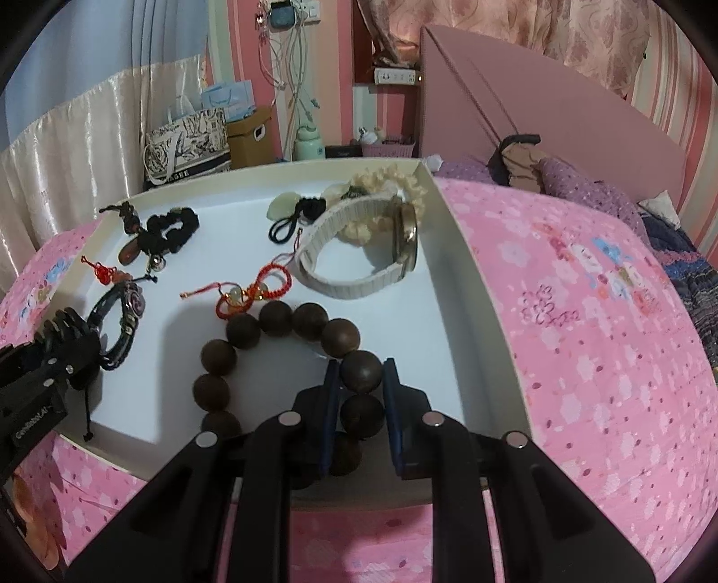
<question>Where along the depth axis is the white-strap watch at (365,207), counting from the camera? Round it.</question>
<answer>roughly 17 cm</answer>
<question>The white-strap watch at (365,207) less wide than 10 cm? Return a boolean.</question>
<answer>true</answer>
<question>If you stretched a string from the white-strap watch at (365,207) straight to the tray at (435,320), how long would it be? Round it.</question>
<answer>roughly 8 cm</answer>
